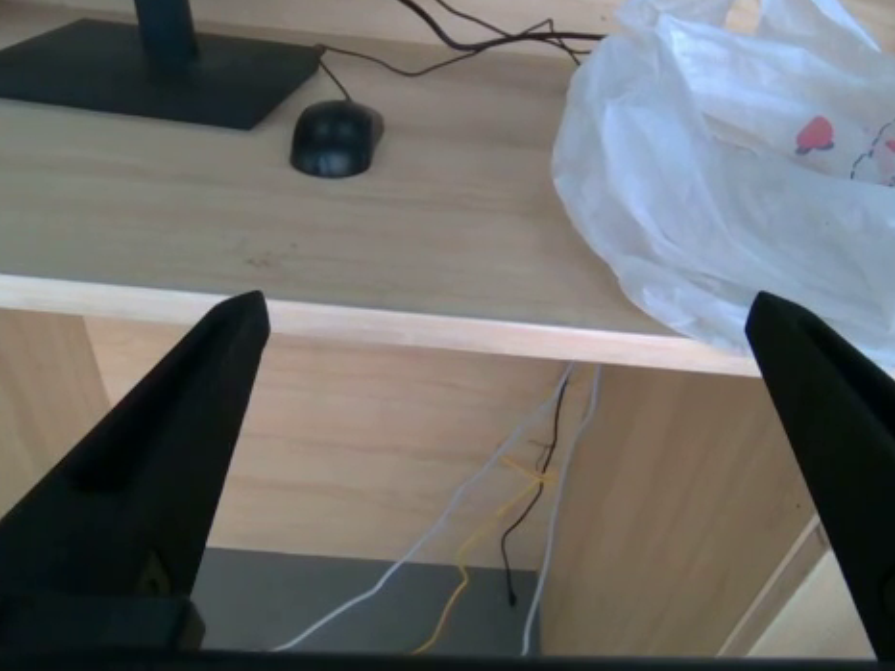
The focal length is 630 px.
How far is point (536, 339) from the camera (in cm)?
28.3
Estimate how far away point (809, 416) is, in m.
0.108
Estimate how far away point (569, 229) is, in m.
0.368
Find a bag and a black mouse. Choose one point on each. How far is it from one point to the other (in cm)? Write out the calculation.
Bag: at (776, 164), depth ≈ 25.0 cm
Black mouse: at (340, 125), depth ≈ 40.1 cm
Offset in the image plane ≈ 21.5 cm
Depth offset = 40.1 - 25.0 = 15.1 cm
Total distance = sqrt(offset in the image plane^2 + depth offset^2) = sqrt(21.5^2 + 15.1^2) = 26.3 cm
